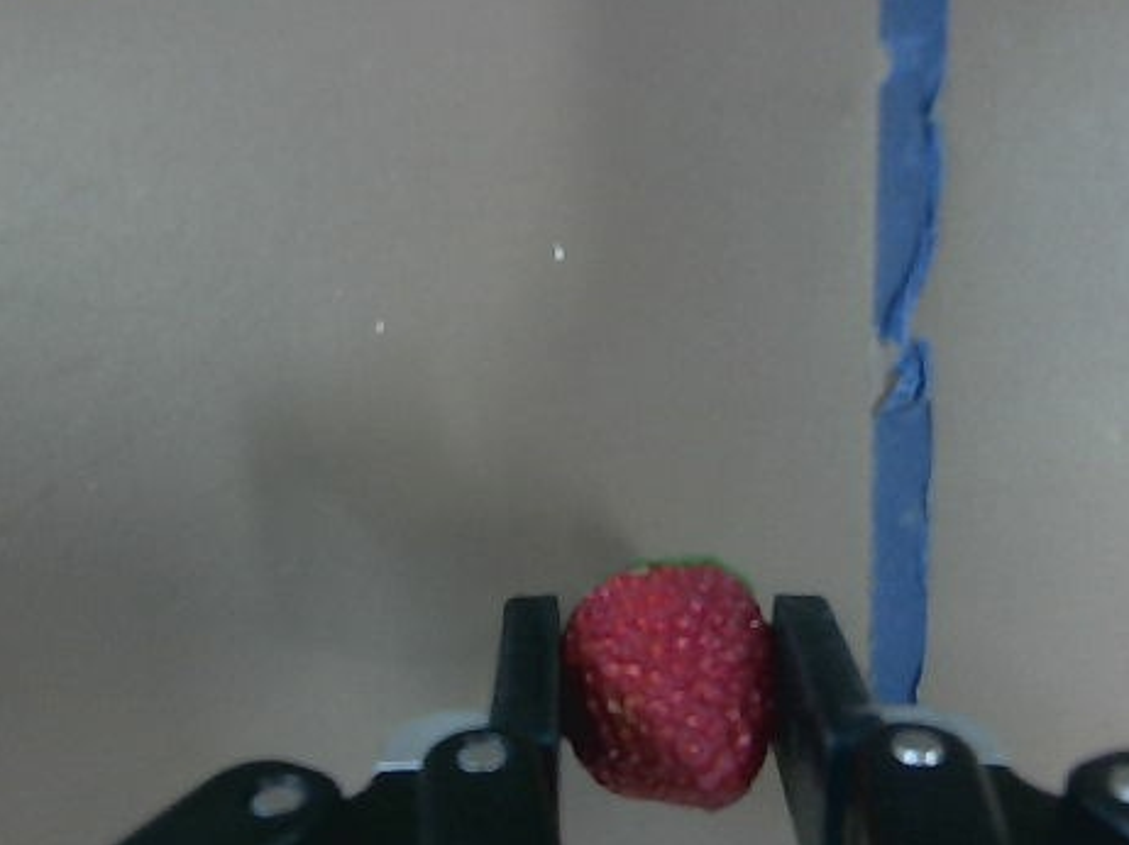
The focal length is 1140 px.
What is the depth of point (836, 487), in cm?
17.1
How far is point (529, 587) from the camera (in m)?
0.165
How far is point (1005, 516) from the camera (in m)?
0.180
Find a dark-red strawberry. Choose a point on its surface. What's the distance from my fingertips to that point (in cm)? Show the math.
Where the fingertips would meet: at (668, 673), depth ≈ 15.9 cm
Dark-red strawberry: at (668, 645), depth ≈ 14.2 cm
Forward = object depth - fingertip depth = 14.2 - 15.9 = -1.7 cm
Right of the fingertips ≈ -0.1 cm
Down from the fingertips ≈ -0.8 cm
Distance = √(forward² + right² + down²) = √((-1.7)² + (-0.1)² + (-0.8)²) = 1.9 cm
